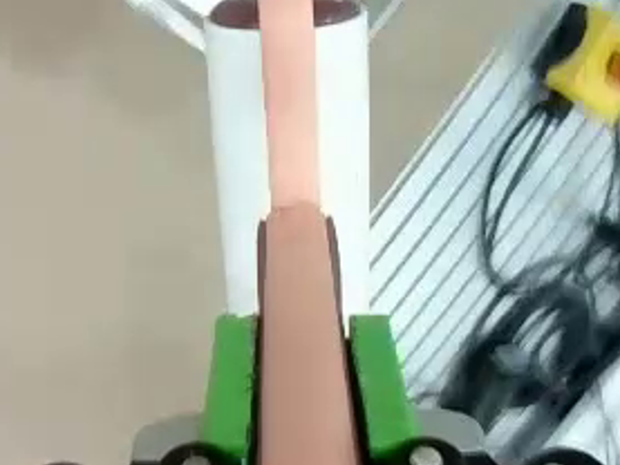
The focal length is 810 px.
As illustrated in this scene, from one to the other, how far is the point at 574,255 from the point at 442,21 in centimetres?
46.7

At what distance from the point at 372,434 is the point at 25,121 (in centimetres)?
27.1

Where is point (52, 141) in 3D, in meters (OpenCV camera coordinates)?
(-0.116, -0.040, 0.353)

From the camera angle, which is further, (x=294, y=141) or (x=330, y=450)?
(x=294, y=141)

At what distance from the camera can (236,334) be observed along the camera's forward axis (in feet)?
0.481

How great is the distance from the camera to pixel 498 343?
81.6cm

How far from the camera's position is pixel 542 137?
71.4 cm

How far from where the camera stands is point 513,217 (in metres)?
0.751

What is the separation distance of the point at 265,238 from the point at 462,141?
0.537 metres

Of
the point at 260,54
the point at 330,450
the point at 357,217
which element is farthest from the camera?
the point at 357,217

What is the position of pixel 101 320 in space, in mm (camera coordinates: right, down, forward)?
(-107, 47, 411)

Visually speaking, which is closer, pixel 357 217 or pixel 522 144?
pixel 357 217

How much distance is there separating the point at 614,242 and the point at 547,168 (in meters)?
0.097

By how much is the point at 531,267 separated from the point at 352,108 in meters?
0.639

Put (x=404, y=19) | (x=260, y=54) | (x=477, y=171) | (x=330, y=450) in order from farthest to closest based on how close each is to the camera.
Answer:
(x=477, y=171), (x=404, y=19), (x=260, y=54), (x=330, y=450)

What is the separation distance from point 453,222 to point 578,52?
0.185m

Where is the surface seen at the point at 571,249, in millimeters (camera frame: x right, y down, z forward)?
(273, 21, 819)

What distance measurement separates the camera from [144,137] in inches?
14.75

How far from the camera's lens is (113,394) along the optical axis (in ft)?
1.431

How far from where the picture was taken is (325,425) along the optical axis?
0.124 metres

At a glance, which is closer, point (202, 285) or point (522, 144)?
point (202, 285)

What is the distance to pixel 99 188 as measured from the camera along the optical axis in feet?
1.233

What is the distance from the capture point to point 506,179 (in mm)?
724
